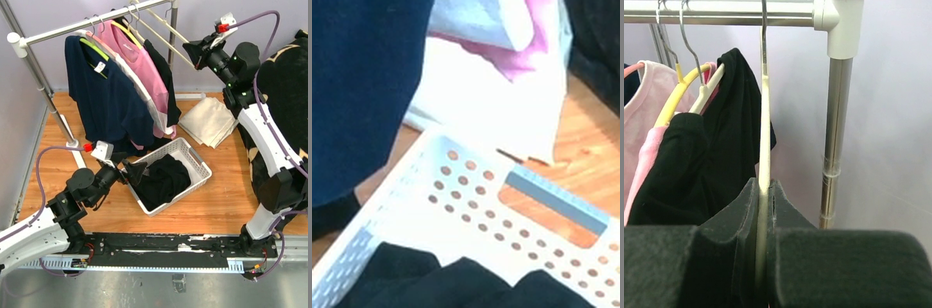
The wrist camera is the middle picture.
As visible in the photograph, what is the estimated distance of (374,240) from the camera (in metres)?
0.41

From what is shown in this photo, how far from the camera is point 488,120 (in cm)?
56.9

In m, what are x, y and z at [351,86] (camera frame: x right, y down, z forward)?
(-0.037, -0.022, 0.203)

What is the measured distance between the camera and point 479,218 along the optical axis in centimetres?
46.2

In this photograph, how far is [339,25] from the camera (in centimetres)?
17.9

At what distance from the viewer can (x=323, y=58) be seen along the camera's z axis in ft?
0.61

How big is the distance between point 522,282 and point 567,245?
0.305ft

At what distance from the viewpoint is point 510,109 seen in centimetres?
58.9

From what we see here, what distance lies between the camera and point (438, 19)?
0.25 metres

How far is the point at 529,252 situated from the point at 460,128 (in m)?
0.14

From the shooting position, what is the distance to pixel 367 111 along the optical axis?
0.705 ft

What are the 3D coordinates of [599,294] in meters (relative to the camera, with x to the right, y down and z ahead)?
(0.102, 0.108, 0.456)

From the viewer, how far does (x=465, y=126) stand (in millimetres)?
553

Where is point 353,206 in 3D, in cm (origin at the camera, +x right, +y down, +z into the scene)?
(-8.2, 3.9, 44.2)

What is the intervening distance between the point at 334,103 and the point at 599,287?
308 millimetres
